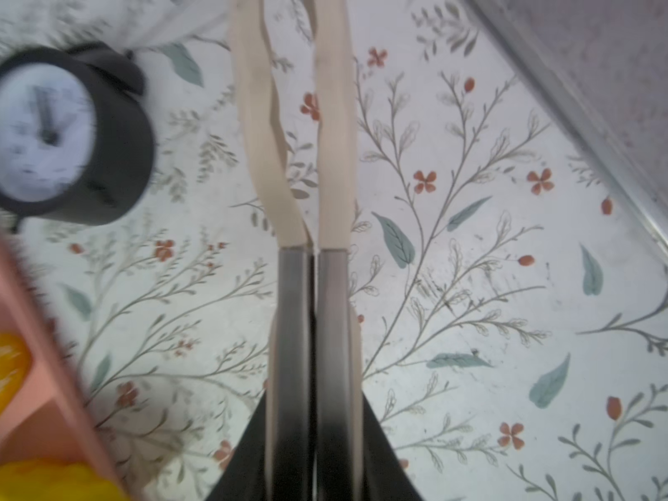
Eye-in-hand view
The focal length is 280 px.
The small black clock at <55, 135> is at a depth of 0.147 metres.
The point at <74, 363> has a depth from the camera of 0.175 metres.
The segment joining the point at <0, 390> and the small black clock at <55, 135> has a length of 0.142 metres.
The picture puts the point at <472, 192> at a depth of 0.167 metres.
